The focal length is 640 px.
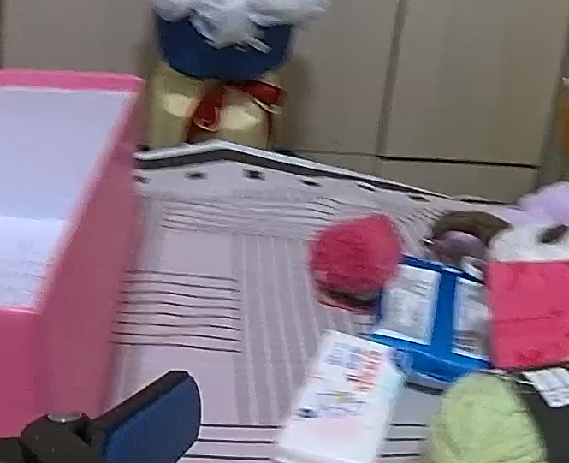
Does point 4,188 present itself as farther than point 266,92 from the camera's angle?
No

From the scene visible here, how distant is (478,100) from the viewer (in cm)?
116.2

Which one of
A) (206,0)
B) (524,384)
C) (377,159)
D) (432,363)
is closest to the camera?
(524,384)

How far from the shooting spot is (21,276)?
14.77 inches

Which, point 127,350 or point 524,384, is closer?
point 524,384

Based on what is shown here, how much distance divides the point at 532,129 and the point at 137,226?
987 millimetres

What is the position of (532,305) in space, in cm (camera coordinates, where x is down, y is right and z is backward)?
(3.9, 12.7, -31.1)

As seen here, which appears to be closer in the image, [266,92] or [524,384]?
[524,384]

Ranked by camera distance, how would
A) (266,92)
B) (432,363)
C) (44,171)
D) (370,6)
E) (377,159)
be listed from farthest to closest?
(377,159) → (370,6) → (266,92) → (44,171) → (432,363)

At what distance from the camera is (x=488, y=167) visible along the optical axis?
48.27 inches

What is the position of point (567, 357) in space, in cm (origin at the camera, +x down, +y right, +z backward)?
(6.7, 14.7, -30.8)

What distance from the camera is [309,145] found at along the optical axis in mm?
1162

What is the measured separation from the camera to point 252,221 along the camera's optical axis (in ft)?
1.603

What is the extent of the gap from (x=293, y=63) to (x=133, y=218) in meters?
0.738

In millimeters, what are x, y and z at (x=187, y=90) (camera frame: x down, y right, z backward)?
(-200, -142, -897)

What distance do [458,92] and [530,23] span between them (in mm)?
197

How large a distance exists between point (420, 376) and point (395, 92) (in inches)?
35.16

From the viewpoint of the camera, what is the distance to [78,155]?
16.75 inches

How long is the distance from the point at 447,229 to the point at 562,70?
0.931 metres

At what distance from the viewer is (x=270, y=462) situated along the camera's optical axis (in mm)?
271

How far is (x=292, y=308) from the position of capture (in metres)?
0.392

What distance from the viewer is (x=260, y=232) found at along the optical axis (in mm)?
472

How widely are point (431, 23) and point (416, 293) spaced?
2.759 feet
